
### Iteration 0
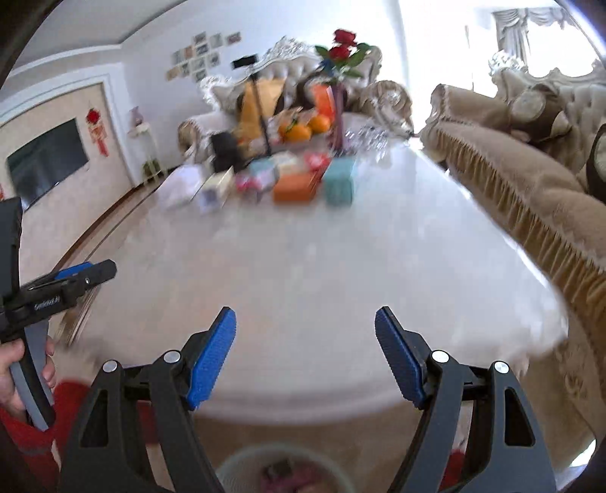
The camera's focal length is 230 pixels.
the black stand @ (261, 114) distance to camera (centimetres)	55
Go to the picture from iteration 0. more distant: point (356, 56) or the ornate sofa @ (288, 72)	ornate sofa @ (288, 72)

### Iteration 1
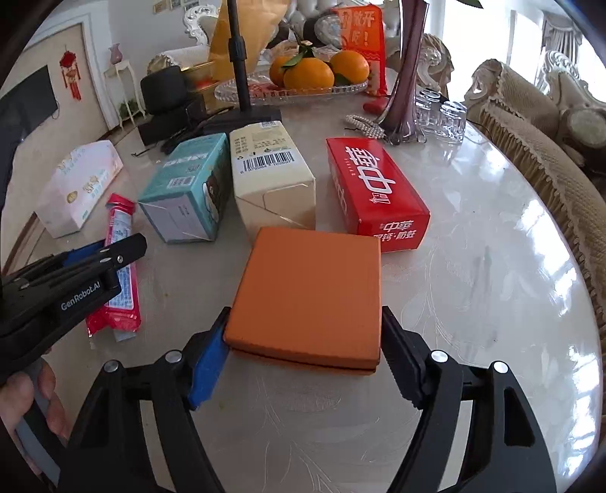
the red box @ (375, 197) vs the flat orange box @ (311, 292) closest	flat orange box
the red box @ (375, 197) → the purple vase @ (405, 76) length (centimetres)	20
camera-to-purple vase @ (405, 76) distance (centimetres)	20

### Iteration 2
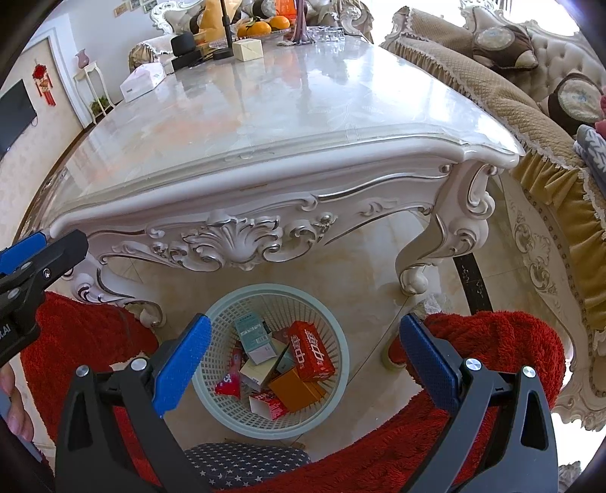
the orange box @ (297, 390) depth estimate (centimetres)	31
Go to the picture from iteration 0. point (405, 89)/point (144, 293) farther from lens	point (405, 89)
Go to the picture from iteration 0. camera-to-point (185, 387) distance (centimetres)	6
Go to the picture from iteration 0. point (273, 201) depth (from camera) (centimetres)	41
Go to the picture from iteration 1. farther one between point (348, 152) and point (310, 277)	point (348, 152)
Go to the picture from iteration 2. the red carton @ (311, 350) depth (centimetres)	33
